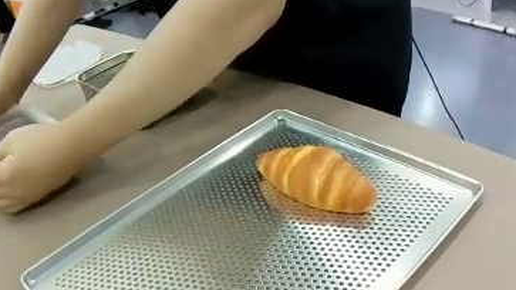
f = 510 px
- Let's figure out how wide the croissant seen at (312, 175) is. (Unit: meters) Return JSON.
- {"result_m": 0.064}
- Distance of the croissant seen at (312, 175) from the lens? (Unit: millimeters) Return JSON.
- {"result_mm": 520}
